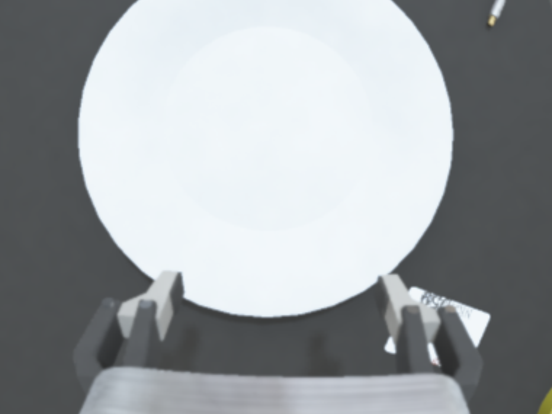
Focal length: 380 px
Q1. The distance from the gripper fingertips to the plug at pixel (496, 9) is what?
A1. 30.2 centimeters away.

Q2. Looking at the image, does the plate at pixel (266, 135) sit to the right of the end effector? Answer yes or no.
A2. No

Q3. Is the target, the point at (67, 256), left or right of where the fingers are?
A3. Left!

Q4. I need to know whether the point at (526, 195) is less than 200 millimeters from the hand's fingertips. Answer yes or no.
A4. No

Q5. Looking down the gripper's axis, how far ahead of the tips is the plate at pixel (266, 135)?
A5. I'd say 12.6 centimeters.

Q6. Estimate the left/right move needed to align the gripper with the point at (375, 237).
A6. It comes to 6.4 centimeters to the right.

